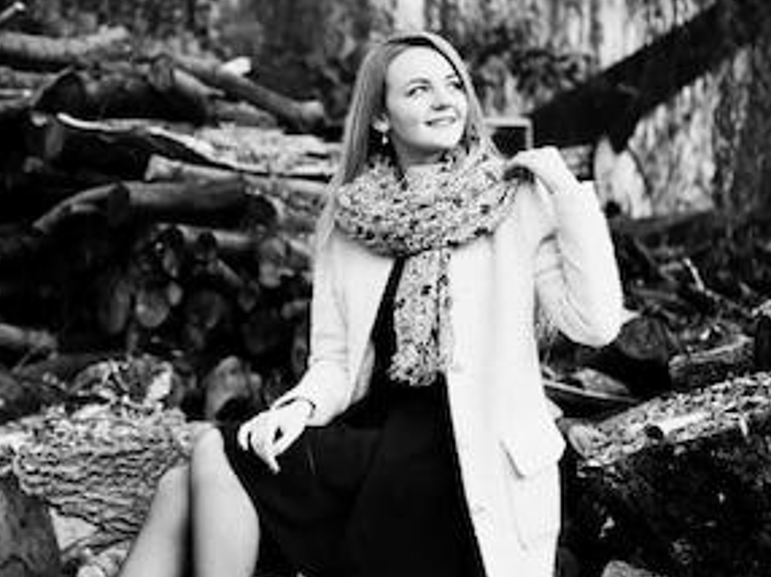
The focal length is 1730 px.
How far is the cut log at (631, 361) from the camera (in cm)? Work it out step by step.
Opposite edges: (604, 375), (666, 323)
Actual size ≈ 22.2 cm
Size in the image = √((666 - 604)² + (375 - 323)²) = 81 px
Depth = focal length × actual size / size in the image = 1730 × 22.2 / 81 = 474.1 cm
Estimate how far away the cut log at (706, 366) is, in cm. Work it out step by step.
Opposite edges: (670, 376), (753, 351)
Actual size ≈ 22.4 cm
Size in the image = √((753 - 670)² + (376 - 351)²) = 87 px
Depth = focal length × actual size / size in the image = 1730 × 22.4 / 87 = 445.4 cm
